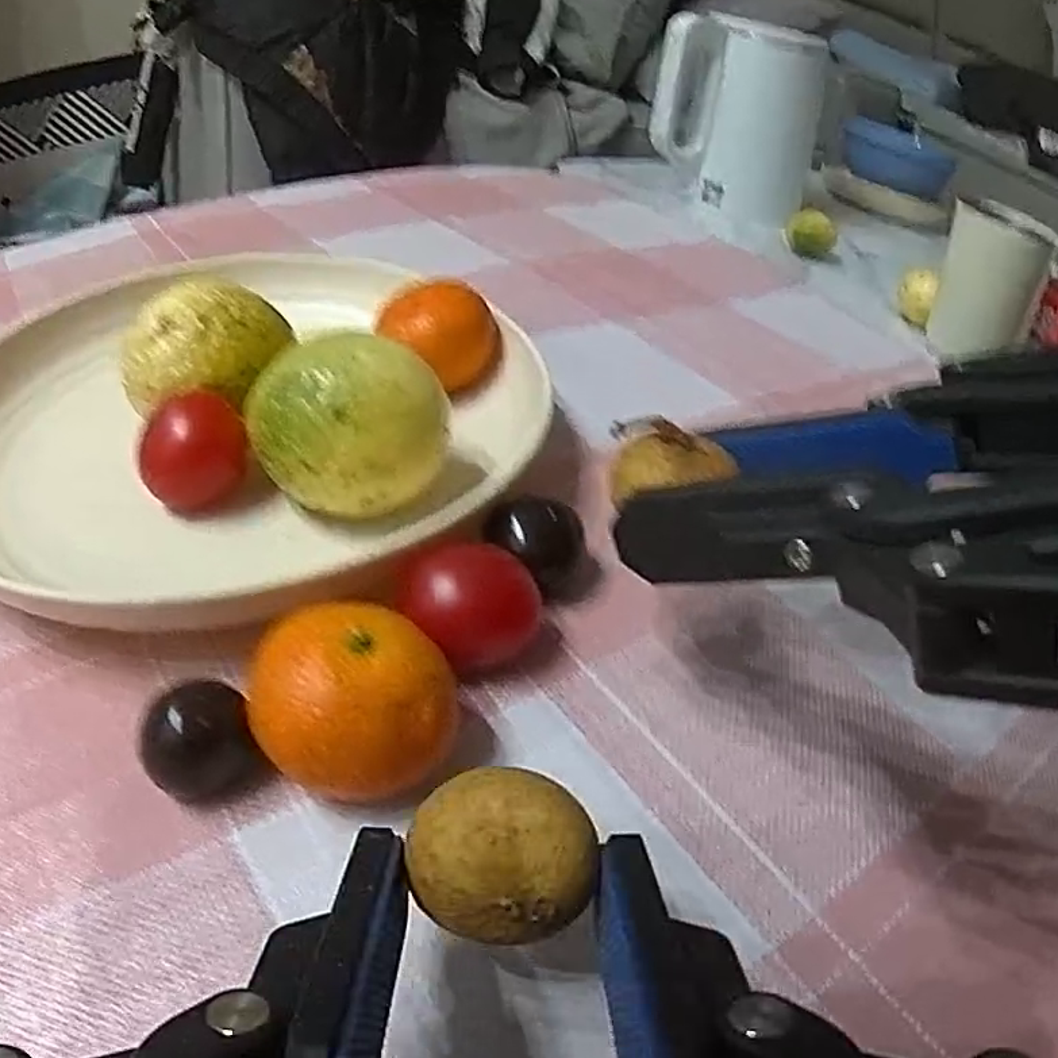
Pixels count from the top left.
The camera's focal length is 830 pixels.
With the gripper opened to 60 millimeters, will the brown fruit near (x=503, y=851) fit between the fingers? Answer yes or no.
Yes
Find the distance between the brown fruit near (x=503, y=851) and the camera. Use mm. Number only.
112
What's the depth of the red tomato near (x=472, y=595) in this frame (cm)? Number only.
17.8
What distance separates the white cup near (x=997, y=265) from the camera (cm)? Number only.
50.0
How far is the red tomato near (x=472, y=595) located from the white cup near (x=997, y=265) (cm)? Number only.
56.8
